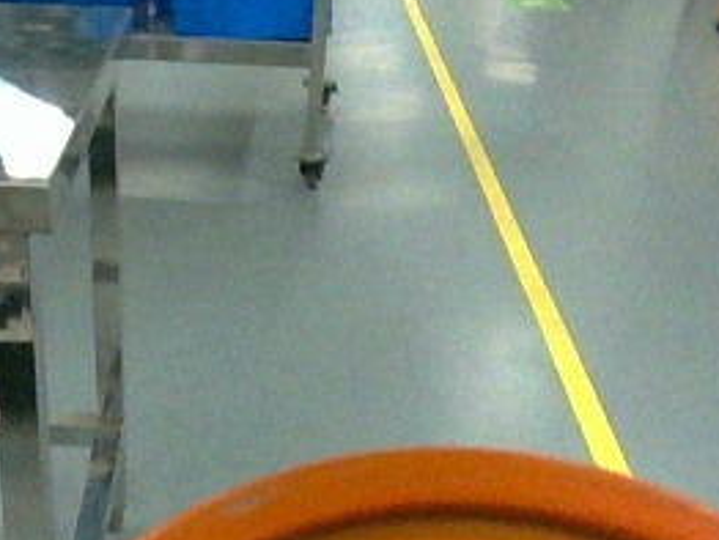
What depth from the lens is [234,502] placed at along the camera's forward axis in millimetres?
99

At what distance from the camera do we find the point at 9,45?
1165mm

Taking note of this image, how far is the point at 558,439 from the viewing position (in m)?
2.045

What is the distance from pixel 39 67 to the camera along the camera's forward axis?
1089mm
